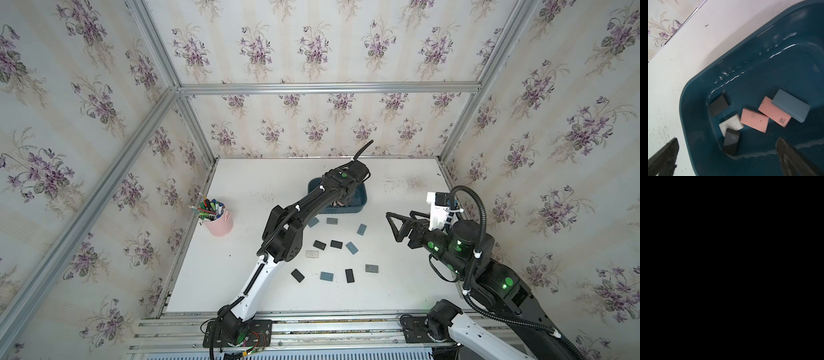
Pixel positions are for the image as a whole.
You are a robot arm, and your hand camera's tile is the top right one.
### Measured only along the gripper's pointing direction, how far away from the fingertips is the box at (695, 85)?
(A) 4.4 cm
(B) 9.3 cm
B

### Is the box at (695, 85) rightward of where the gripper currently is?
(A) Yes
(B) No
B

